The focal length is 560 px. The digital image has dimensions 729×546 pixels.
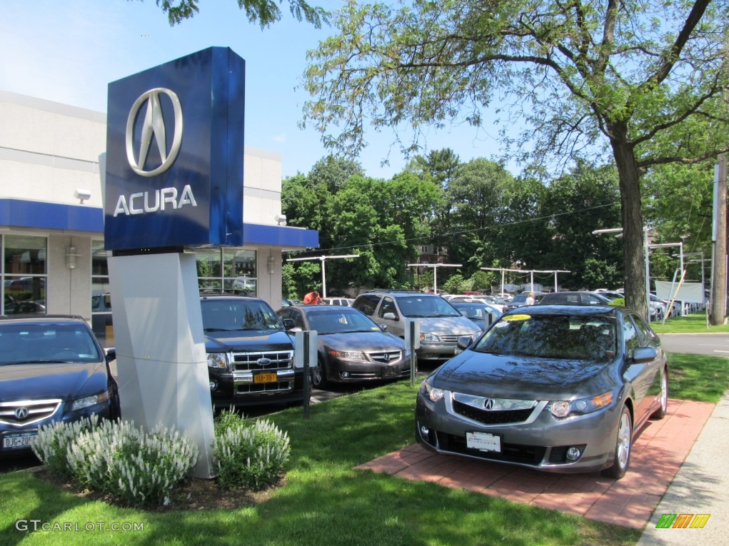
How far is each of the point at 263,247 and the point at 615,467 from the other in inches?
580

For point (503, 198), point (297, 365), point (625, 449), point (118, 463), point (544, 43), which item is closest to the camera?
point (118, 463)

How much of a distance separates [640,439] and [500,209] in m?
64.8

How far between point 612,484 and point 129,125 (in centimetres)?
548

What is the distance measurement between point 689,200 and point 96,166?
82.9ft

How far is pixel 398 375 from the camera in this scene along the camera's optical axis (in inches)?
393

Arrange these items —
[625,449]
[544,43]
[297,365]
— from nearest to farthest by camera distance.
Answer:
[625,449] → [297,365] → [544,43]

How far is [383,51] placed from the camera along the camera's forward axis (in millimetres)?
10417

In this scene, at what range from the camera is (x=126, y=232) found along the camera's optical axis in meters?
5.26

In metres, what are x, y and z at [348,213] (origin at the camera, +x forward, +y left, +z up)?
(51.41, 1.44, 5.50)

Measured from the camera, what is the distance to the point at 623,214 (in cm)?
1018

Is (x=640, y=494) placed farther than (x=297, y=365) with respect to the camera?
No

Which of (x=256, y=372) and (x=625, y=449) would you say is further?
(x=256, y=372)

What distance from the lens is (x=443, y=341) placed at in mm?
12149

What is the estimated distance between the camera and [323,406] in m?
7.91

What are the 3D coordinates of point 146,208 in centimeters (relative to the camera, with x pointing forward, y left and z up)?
(508, 198, 59)

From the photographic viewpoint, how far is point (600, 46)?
31.2ft

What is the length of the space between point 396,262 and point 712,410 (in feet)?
148

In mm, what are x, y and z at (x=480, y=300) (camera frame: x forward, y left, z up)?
(35379, -7294, -1712)

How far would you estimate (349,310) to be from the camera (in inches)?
459

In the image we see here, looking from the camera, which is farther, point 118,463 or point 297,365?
point 297,365

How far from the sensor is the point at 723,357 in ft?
44.9

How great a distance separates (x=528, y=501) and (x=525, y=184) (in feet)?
32.2
